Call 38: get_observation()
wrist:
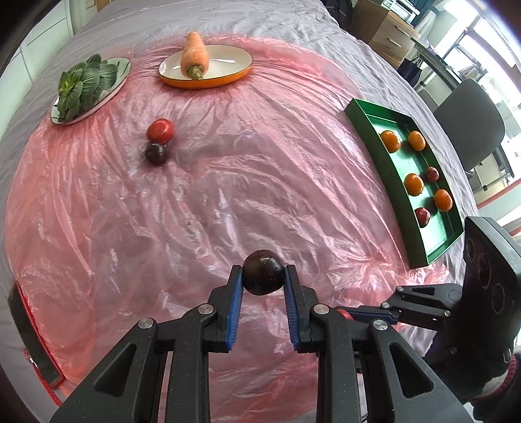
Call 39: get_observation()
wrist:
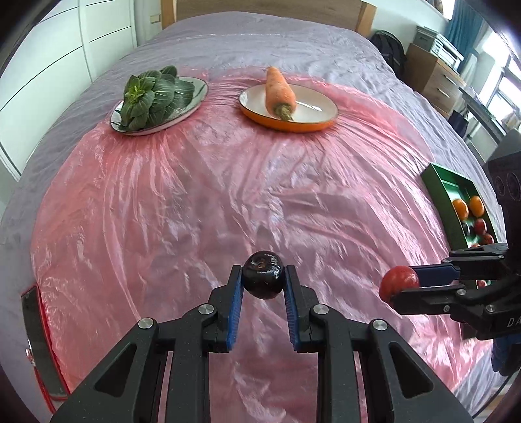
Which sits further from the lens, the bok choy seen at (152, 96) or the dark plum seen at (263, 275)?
The bok choy

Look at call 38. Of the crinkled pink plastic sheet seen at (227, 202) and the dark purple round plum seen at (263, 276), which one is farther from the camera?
The crinkled pink plastic sheet

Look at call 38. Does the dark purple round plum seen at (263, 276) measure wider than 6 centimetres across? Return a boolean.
False

